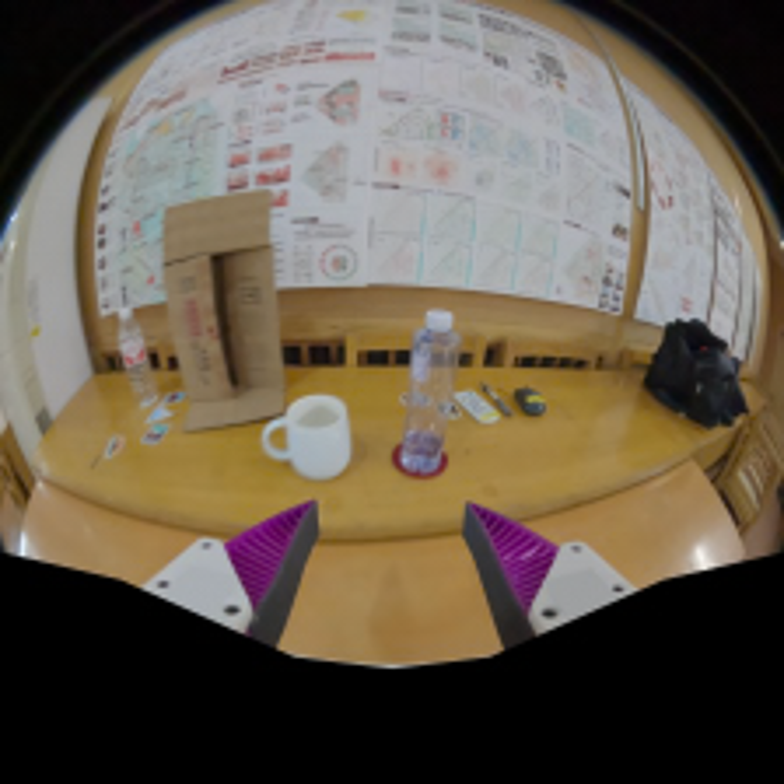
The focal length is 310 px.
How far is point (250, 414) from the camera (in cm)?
53.1
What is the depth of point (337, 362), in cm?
80.0
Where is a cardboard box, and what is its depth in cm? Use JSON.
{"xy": [218, 274], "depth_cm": 47.9}
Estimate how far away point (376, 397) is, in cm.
63.4
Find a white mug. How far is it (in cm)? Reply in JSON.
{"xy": [320, 435], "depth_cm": 37.8}
